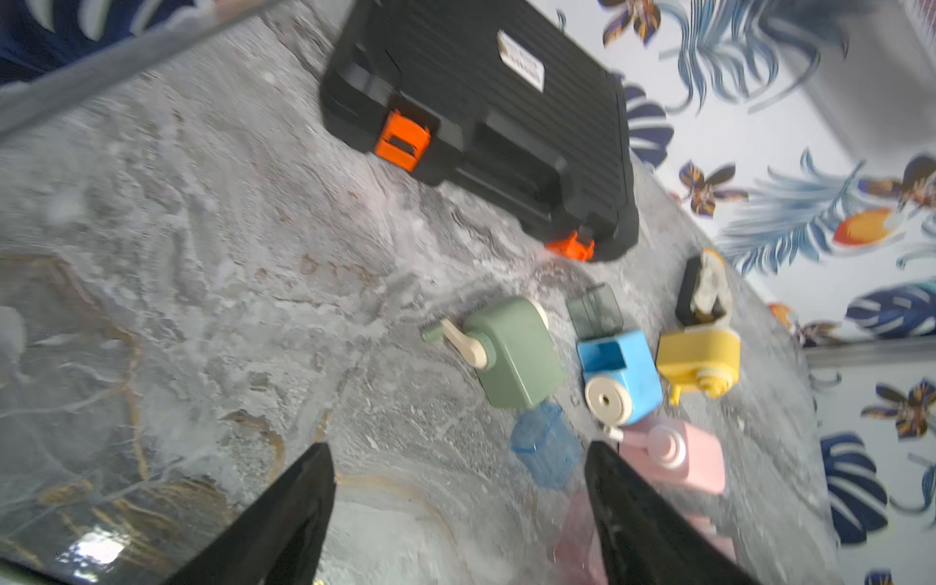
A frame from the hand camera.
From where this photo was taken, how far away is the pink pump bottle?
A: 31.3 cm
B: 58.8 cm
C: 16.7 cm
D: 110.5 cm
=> A
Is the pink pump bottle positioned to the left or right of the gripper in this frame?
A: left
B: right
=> B
